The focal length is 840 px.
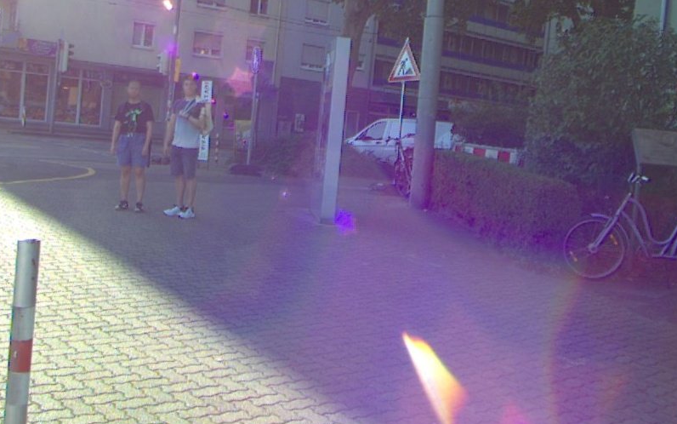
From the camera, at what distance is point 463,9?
23129mm

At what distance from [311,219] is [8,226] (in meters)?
4.31

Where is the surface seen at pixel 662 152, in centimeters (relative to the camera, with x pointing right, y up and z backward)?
(341, 62, -931)

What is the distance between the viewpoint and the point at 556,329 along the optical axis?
668 centimetres

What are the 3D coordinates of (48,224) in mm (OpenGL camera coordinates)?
(-3180, -130, -8922)

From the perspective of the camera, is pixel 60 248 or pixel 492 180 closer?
pixel 60 248

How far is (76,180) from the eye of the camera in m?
14.3

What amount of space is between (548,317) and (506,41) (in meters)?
61.1

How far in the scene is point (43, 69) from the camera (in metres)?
42.3

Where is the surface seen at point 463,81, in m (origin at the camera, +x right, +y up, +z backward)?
(9.36, 9.66, -64.90)

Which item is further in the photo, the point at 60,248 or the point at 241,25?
the point at 241,25

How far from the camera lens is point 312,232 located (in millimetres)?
10490

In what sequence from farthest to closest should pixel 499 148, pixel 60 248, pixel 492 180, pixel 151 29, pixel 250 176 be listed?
pixel 151 29
pixel 250 176
pixel 499 148
pixel 492 180
pixel 60 248

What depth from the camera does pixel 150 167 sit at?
1056 cm

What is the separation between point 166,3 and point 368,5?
24.8 meters

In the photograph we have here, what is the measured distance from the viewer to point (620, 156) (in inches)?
398

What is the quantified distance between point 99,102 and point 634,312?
40131 mm

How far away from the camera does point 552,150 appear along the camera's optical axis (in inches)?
389

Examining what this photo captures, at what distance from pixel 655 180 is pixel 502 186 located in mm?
1687

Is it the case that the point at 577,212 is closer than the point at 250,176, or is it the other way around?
the point at 577,212

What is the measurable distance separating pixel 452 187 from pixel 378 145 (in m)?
13.3

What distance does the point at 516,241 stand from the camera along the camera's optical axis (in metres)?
9.50

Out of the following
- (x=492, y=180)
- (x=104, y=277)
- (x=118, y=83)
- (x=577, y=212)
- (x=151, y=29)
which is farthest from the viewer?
(x=151, y=29)
